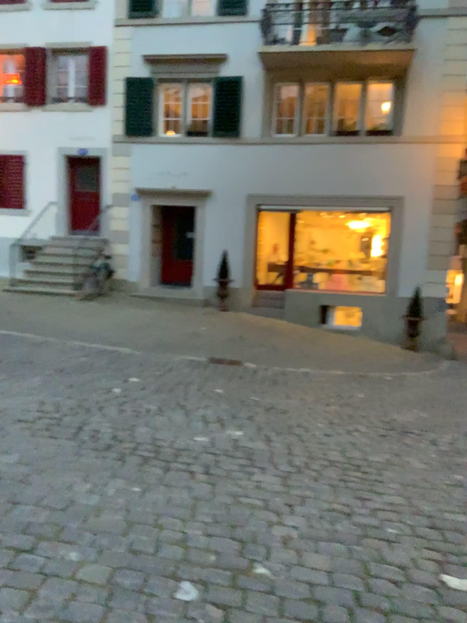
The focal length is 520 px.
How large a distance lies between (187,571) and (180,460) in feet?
4.03

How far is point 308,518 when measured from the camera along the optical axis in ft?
9.14

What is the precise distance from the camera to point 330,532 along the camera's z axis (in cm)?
266

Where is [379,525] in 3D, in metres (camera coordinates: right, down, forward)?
(0.79, 1.19, 2.81)

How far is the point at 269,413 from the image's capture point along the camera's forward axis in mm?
4785

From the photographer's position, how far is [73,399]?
4477 millimetres

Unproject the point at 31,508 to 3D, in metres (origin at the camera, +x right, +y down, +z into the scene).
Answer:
(-0.98, 1.00, 2.54)

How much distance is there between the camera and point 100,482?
2.91 metres

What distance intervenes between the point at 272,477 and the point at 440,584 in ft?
3.91

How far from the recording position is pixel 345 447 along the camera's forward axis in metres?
4.05

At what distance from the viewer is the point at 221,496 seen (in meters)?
2.92

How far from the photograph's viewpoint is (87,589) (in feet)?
6.54

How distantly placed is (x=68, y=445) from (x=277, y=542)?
5.25ft

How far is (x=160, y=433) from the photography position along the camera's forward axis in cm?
390

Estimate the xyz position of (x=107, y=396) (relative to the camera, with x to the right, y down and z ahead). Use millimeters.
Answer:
(-1136, 832, 4695)
